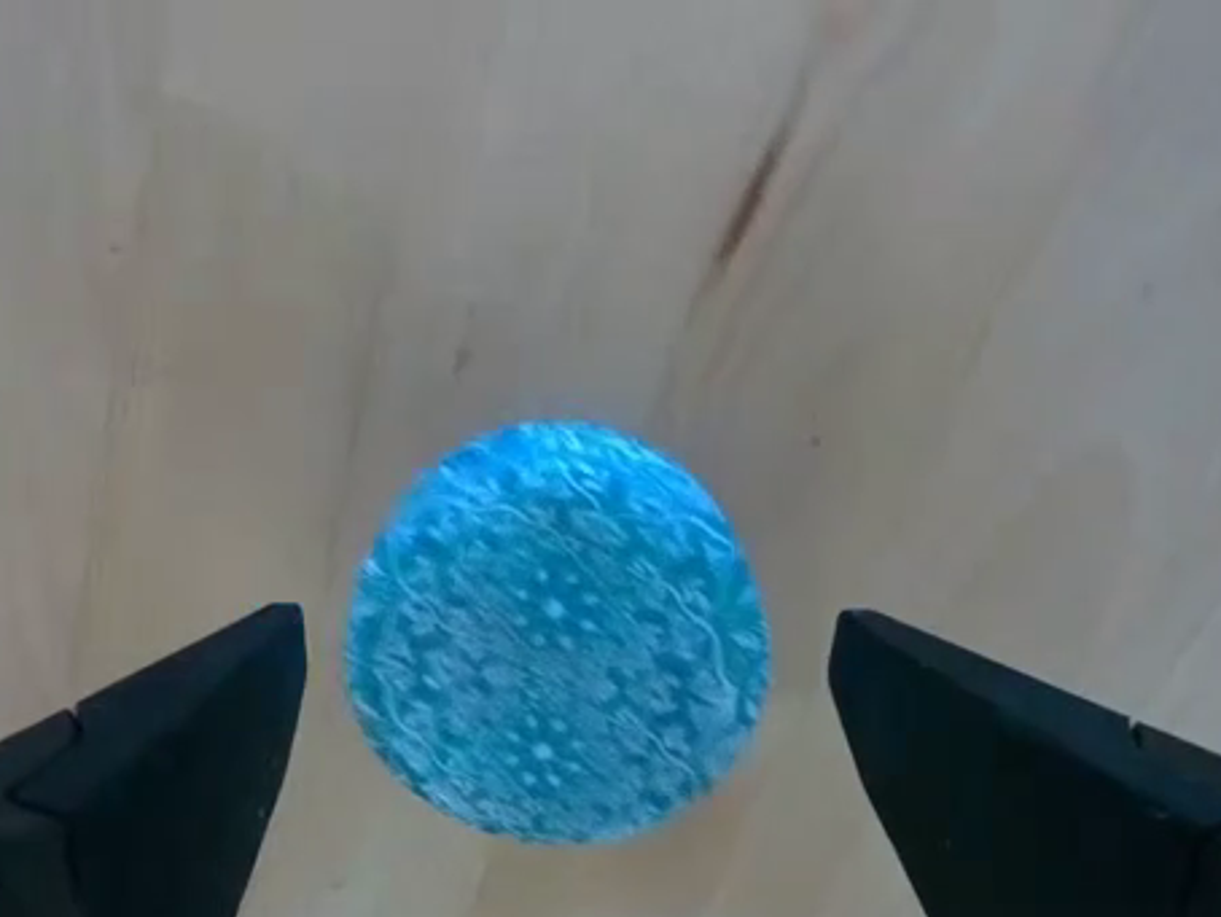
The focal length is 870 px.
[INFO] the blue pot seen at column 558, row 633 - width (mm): 56
